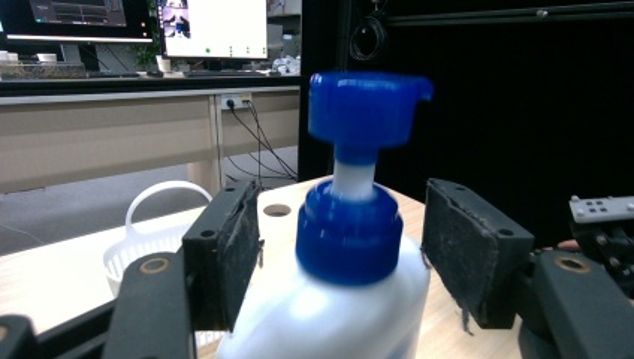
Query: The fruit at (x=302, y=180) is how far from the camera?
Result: Not in view.
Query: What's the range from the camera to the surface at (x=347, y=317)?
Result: 4.2 inches.
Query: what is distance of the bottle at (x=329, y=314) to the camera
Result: 4.2 inches.
